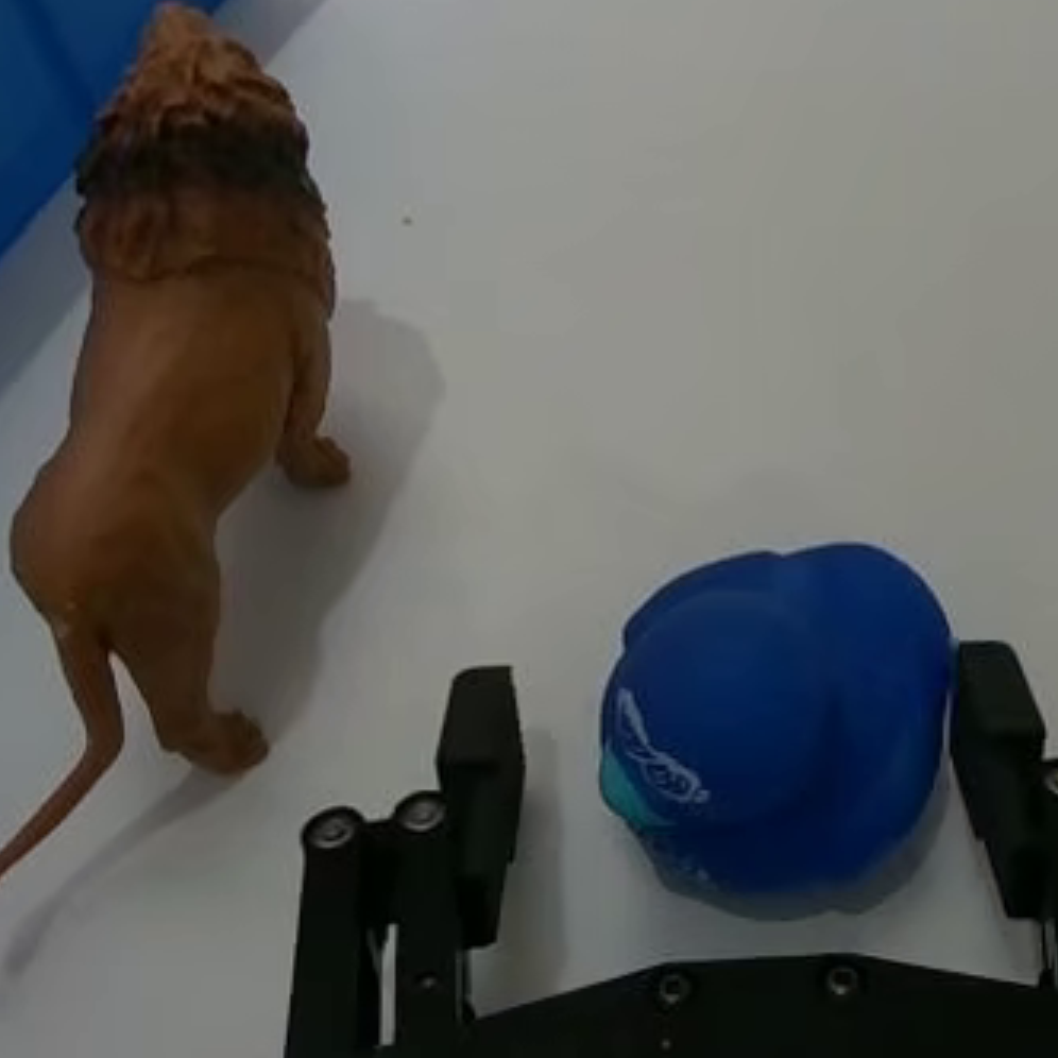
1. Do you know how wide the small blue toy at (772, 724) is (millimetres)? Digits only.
45
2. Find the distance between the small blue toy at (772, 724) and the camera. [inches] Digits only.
5.9
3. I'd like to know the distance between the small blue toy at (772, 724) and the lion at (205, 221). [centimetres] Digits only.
9.8
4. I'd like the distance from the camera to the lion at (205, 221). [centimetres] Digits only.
16.5
